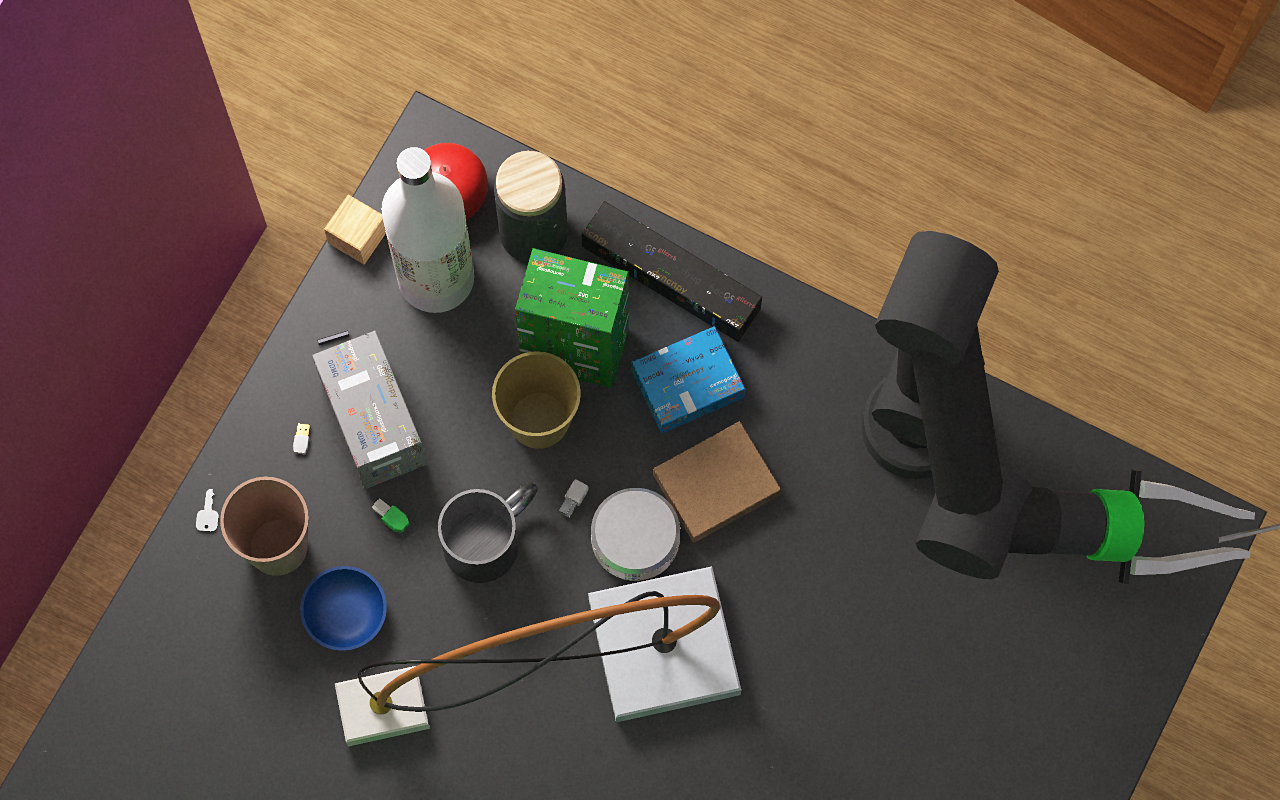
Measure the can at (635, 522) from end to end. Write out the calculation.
True size ≈ 8.8 cm
Endpoints: (635, 488), (635, 580)
Size in the image = 580 − 488 = 92 px
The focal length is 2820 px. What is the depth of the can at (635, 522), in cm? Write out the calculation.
Depth = focal length × true size ÷ size in the image = 2820 × 8.8 ÷ 92 = 269.7 cm
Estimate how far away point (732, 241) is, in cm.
363.0
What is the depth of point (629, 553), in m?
2.674
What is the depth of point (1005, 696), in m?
2.671
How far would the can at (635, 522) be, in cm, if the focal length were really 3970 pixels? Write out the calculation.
Depth = focal length × true size ÷ size in the image = 3970 × 8.8 ÷ 92 = 379.7 cm
